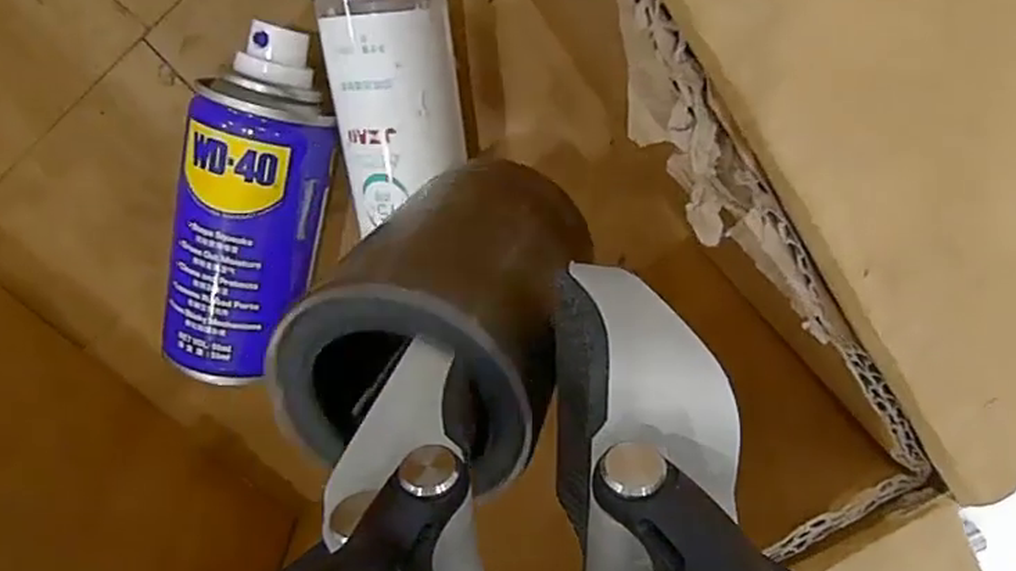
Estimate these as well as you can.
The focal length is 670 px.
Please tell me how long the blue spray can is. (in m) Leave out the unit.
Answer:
0.11
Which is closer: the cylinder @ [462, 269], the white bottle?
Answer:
cylinder
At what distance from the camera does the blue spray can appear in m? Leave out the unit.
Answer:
0.19
